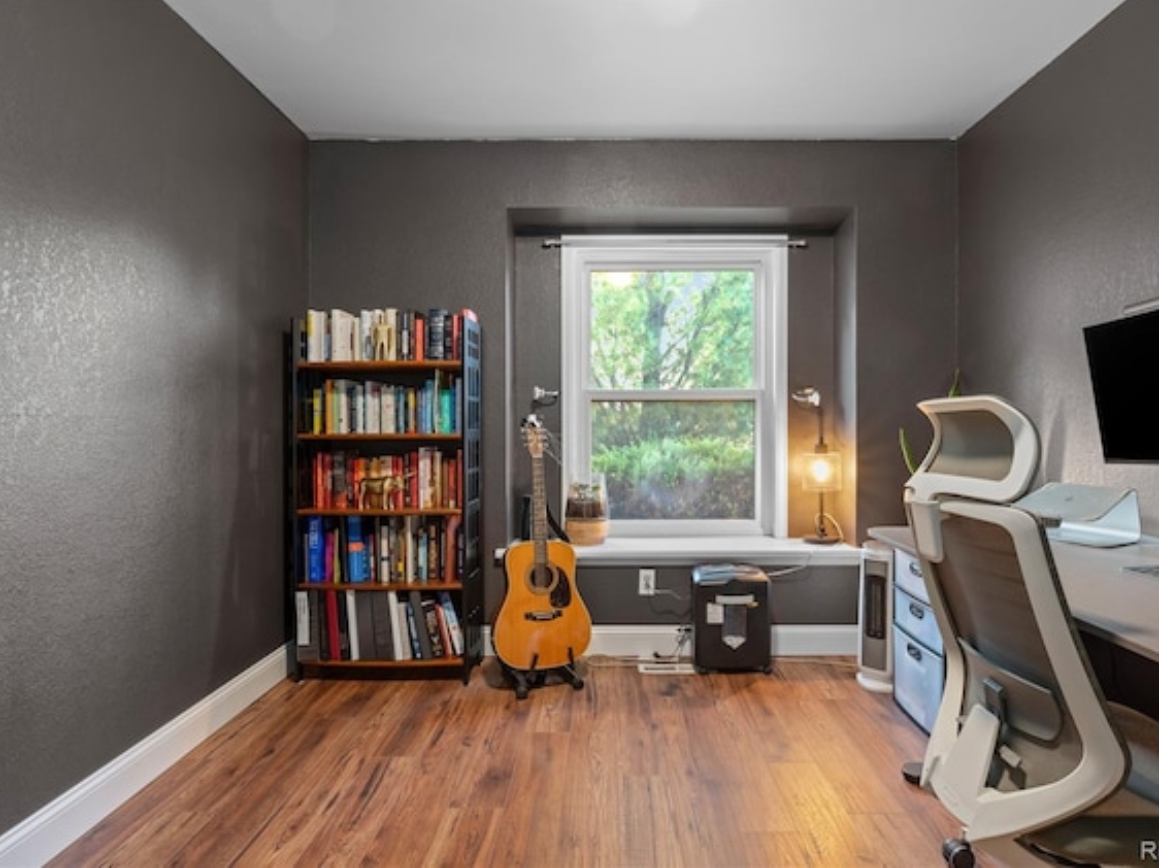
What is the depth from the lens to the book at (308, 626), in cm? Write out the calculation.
Edge pixels: (307, 590), (309, 662)
Physical size across the view ≈ 30.9 cm
Size in pixels = √((309 - 307)² + (662 - 590)²) = 72 px
Focal length ≈ 700 px
Distance = focal length · physical size / size in pixels = 700 · 30.9 / 72 = 300.4 cm
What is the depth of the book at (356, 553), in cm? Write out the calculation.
Edge pixels: (355, 516), (360, 583)
Physical size across the view ≈ 29.1 cm
Size in pixels = √((360 - 355)² + (583 - 516)²) = 67 px
Distance = focal length · physical size / size in pixels = 700 · 29.1 / 67 = 304.0 cm
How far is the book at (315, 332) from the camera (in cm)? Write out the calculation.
Edge pixels: (316, 309), (318, 362)
Physical size across the view ≈ 22.5 cm
Size in pixels = √((318 - 316)² + (362 - 309)²) = 53 px
Distance = focal length · physical size / size in pixels = 700 · 22.5 / 53 = 297.2 cm
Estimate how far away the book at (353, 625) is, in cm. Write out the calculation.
Edge pixels: (350, 590), (355, 660)
Physical size across the view ≈ 30.9 cm
Size in pixels = √((355 - 350)² + (660 - 590)²) = 70 px
Distance = focal length · physical size / size in pixels = 700 · 30.9 / 70 = 309.0 cm
